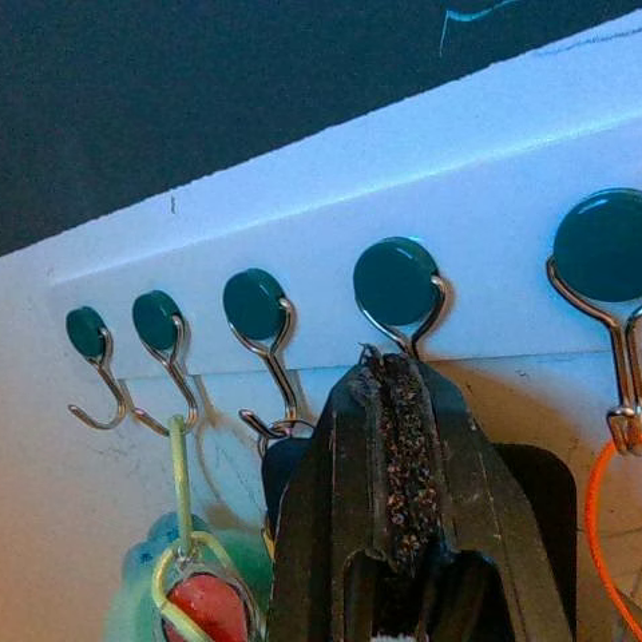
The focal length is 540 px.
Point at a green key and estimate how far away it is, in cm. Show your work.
Position in the image: (617, 248)
Edges: (616, 189), (616, 301)
Apparent size = 301 - 189 = 112 px
Physical size ≈ 1.7 cm
Depth = focal length × physical size / apparent size = 540 × 1.7 / 112 = 8.2 cm
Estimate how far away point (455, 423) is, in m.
0.083
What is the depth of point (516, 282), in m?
0.099
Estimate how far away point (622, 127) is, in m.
0.079
